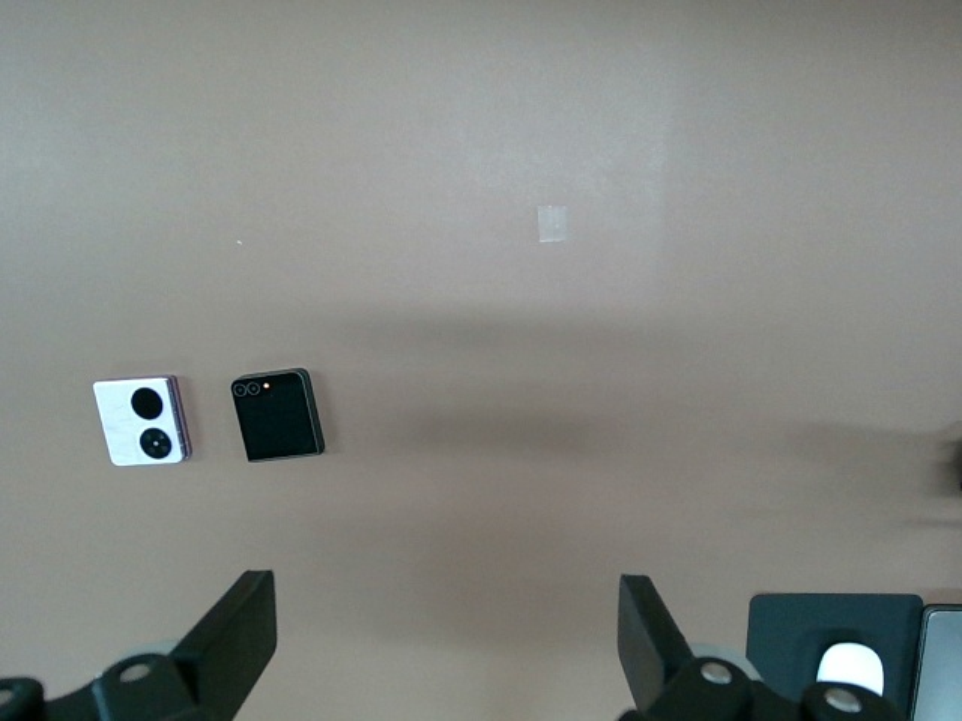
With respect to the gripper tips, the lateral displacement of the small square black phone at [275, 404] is 18.6 centimetres left.
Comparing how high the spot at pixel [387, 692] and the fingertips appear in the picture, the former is lower.
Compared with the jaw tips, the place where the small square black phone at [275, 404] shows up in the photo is higher.
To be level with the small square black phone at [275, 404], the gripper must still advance 37.7 centimetres.
